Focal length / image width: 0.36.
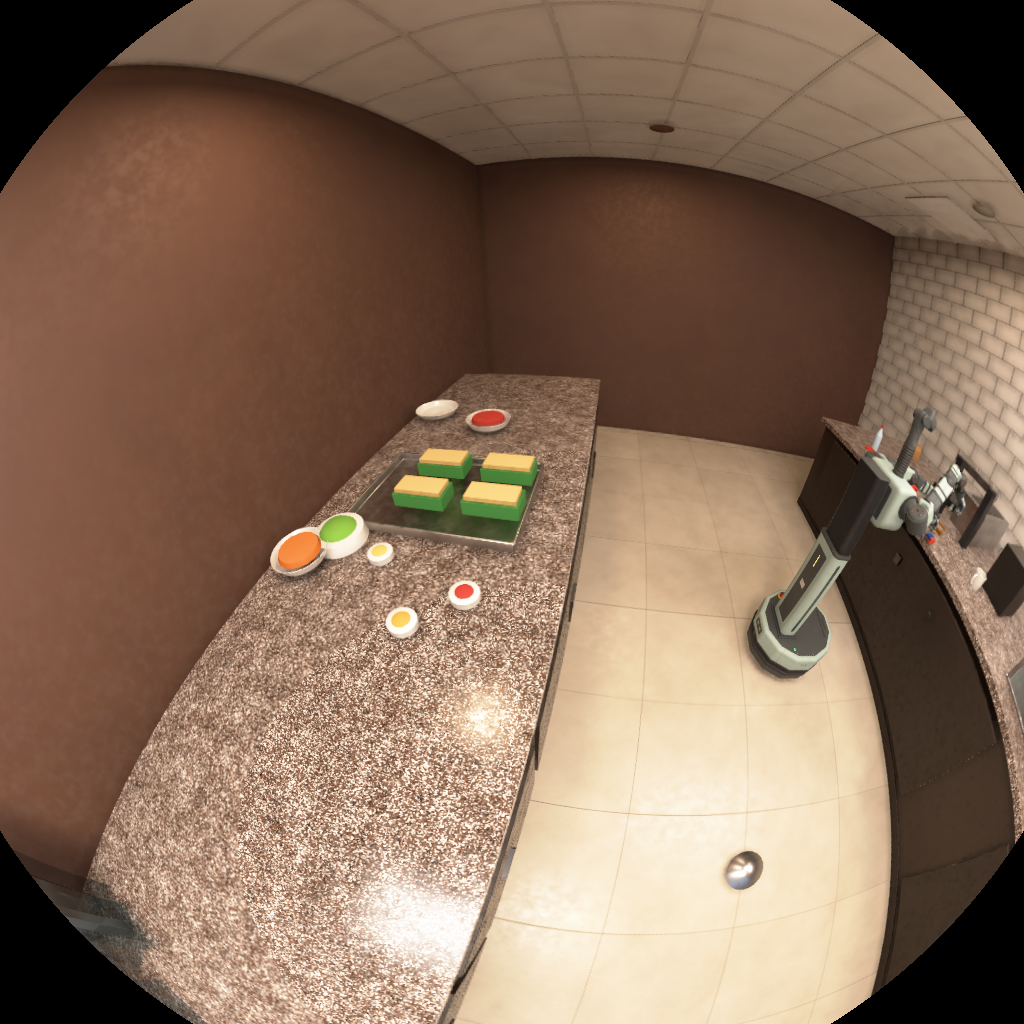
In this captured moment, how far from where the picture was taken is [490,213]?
9.180 ft

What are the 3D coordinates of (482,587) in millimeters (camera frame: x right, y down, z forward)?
(-95, 242, 1147)

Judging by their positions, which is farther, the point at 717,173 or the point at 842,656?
the point at 717,173

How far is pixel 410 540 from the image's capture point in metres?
1.340

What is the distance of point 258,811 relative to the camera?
535 mm

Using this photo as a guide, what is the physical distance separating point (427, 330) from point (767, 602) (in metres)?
2.897

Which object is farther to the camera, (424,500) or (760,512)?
(760,512)

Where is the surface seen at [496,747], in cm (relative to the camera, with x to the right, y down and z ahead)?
(-3.7, 56.0, 74.0)

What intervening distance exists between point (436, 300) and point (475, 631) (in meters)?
2.491

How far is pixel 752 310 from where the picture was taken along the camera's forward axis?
2.709 meters

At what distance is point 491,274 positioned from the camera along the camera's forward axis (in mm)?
3231

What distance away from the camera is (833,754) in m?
1.079

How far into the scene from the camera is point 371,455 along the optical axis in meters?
2.039

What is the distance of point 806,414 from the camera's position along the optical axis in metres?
3.123

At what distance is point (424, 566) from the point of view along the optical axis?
1231 mm

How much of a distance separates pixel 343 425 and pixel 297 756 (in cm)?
156.3

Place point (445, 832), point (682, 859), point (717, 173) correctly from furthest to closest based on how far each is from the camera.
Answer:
1. point (717, 173)
2. point (682, 859)
3. point (445, 832)

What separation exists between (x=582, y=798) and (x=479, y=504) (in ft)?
4.480

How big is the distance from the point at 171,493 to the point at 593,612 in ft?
7.044

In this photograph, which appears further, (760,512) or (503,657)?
(760,512)

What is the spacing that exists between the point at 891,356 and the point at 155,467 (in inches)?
221.97

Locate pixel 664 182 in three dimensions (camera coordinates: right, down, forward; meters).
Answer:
(1.427, -3.083, 2.189)

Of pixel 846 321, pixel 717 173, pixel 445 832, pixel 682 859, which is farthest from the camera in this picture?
pixel 846 321
